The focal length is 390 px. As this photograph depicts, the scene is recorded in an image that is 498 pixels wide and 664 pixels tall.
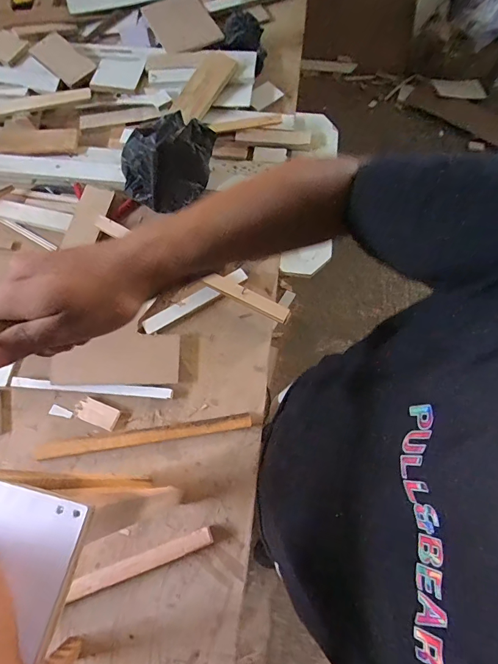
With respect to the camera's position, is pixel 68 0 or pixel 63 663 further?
pixel 68 0

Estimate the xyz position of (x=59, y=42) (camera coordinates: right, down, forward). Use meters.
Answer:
(-0.520, -0.795, 1.060)

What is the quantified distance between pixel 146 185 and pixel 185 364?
428 millimetres

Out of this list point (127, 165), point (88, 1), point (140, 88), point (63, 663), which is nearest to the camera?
point (63, 663)

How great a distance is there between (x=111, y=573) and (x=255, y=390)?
0.40 meters

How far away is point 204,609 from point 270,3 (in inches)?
62.99

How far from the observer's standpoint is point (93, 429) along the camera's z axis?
29.96 inches

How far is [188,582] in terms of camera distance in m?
0.67

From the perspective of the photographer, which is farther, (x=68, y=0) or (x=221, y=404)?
(x=68, y=0)

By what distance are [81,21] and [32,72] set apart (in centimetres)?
23.3

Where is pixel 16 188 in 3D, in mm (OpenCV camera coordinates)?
(-584, -361, 969)

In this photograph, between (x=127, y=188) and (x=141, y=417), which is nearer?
(x=141, y=417)

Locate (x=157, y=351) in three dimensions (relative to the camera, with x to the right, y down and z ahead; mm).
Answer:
(-190, 40, 803)

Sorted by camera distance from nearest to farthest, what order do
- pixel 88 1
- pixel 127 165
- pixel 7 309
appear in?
pixel 7 309 < pixel 127 165 < pixel 88 1

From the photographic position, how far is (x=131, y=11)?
115.3 cm

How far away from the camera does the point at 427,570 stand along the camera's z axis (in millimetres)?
241

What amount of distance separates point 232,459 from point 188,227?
1.871ft

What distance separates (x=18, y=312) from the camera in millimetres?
269

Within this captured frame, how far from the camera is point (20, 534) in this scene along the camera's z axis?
0.28 m

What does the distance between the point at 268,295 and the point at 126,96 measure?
2.199ft

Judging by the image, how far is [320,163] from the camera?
3.179 ft

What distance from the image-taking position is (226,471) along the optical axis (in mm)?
743

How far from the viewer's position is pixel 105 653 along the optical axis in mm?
639
